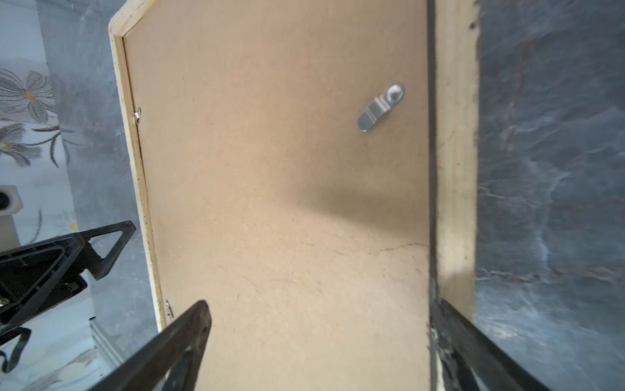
Q: Quick one: fingertip distance to the clip?
A: roughly 9.6 cm
